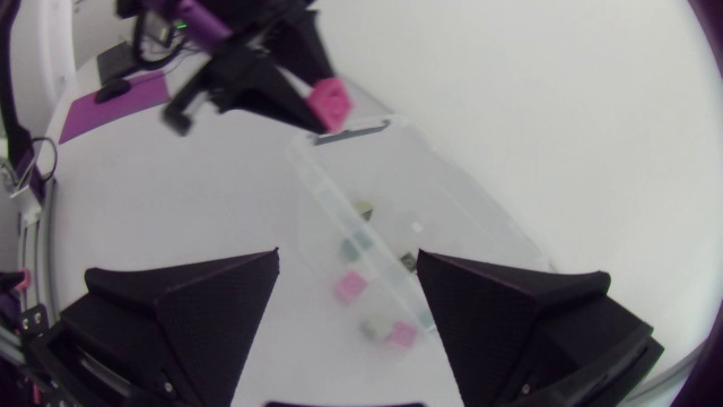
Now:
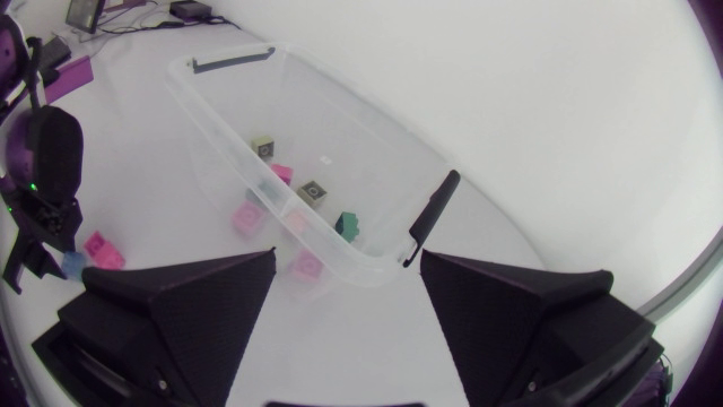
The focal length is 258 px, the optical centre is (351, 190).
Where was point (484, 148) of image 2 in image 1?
[554, 219]
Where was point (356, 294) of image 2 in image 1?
[436, 359]
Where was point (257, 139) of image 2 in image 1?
[359, 204]
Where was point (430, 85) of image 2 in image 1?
[514, 153]
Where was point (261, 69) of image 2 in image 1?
[375, 140]
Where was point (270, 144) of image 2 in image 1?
[369, 211]
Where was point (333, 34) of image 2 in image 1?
[423, 88]
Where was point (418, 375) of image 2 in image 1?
out of view
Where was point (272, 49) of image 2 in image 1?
[388, 121]
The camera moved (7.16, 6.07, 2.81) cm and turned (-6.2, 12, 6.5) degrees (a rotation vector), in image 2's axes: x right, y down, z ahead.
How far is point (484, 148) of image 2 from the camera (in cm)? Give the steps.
Match in image 1: (554, 219)
Lens distortion: too large to triangulate
Depth by eye ≈ 53.9 cm
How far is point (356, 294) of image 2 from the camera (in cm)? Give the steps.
Match in image 1: (436, 359)
Lens distortion: too large to triangulate
Depth by eye ≈ 30.5 cm
